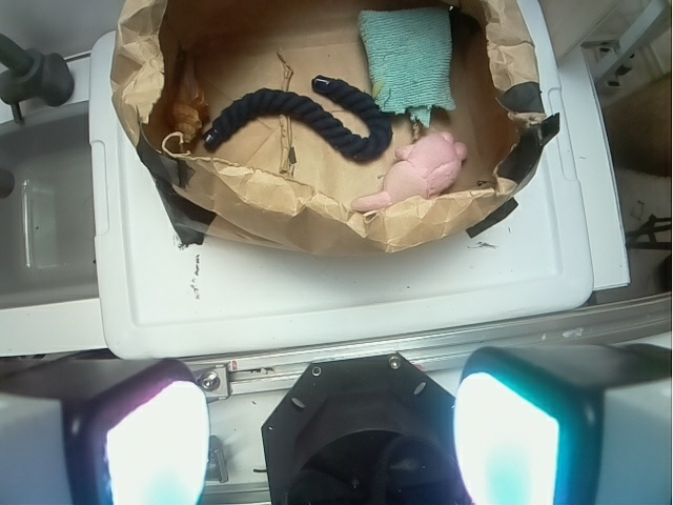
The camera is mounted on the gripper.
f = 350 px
the point at 445,136 depth value: 0.256 m.
real distance the point at 282,162 to the point at 244,114: 0.049 m.
the point at 354,108 camera distance: 0.271 m.
3D dist the point at 218,55 to the point at 270,74: 0.048 m.
estimated depth of the point at 195,137: 0.275 m.
dist the point at 445,136 to the point at 195,137: 0.195 m.
the point at 244,114 distance from lens: 0.272 m.
